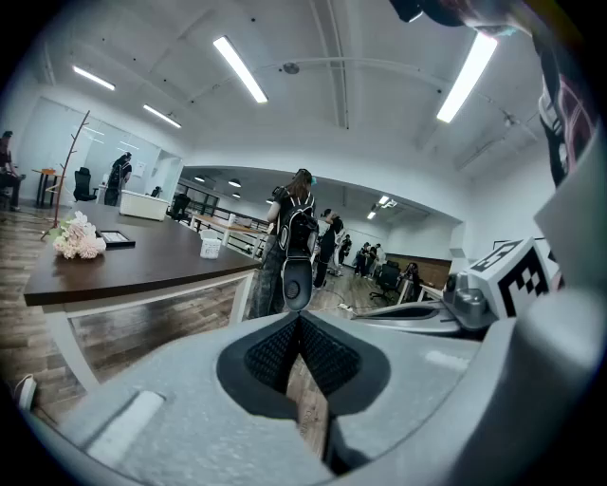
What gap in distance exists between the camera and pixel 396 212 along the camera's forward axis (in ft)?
15.24

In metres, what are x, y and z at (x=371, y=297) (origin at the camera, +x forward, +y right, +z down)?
(3.179, 1.729, 1.390)

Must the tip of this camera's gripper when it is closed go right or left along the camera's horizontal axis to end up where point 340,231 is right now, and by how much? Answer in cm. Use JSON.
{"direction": "right", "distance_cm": 80.1}

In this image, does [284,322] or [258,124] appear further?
[258,124]

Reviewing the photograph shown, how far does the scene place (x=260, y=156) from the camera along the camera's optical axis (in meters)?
3.00

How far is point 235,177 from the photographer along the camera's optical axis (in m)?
4.74

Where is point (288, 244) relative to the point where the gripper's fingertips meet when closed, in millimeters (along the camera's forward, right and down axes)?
(997, -102, -27)

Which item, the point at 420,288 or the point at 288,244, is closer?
the point at 288,244

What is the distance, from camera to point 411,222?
435.3 centimetres

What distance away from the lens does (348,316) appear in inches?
80.72

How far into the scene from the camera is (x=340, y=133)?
250.7 centimetres

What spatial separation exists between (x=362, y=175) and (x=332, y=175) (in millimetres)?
574

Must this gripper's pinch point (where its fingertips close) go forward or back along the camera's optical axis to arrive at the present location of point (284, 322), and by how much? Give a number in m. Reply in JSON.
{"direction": "back", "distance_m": 0.022}

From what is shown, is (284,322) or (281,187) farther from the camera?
(281,187)

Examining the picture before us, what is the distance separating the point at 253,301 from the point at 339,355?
1400mm

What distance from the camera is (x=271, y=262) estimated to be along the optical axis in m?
1.20

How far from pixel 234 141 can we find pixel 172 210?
2.62 m

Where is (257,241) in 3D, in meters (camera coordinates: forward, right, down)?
(2.847, -0.882, 0.011)

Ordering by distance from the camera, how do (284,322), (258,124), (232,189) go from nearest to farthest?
(284,322) → (258,124) → (232,189)

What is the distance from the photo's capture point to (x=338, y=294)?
112.46 inches

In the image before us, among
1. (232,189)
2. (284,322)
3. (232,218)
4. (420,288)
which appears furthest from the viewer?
(232,189)

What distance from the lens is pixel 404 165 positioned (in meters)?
2.21

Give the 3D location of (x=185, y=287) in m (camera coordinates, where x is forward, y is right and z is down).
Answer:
(0.341, -0.336, 0.135)

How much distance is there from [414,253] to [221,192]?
7.07 meters

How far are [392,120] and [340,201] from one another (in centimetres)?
325.0

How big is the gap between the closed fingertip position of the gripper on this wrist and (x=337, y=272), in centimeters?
470.2

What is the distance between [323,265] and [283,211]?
1.83 m
